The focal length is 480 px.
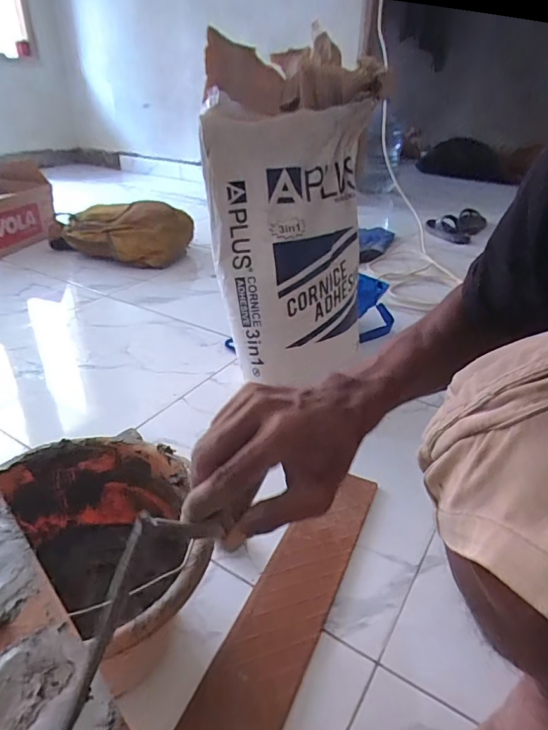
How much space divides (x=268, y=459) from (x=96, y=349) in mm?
854

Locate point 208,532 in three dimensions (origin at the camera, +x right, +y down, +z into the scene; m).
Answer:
(-0.041, 0.105, 0.298)

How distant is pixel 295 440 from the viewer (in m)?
0.305

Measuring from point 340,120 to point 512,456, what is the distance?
0.712 meters

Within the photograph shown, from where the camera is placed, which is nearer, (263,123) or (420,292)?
(263,123)

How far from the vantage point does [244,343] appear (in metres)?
0.851

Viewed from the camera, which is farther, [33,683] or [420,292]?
[420,292]

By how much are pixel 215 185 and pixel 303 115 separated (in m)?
0.172

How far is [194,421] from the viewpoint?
2.772ft

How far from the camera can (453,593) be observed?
0.588 metres

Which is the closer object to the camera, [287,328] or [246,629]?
[246,629]

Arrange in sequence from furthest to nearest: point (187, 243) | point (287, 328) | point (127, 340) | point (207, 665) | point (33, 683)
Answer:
point (187, 243) > point (127, 340) > point (287, 328) > point (207, 665) > point (33, 683)

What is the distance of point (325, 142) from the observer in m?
0.765

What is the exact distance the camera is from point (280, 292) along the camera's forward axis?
800 millimetres

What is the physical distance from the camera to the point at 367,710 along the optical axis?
470mm

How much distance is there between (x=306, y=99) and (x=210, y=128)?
15.3cm

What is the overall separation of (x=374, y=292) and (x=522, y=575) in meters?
0.997

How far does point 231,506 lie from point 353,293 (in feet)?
2.037

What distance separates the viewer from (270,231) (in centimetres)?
77.3

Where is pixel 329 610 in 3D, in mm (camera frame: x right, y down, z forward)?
(64, 284, 549)

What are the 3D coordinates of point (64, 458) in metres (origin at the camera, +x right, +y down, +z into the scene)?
(-0.234, 0.104, 0.529)

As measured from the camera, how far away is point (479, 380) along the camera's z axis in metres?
0.216

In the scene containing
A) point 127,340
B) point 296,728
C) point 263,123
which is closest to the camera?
point 296,728
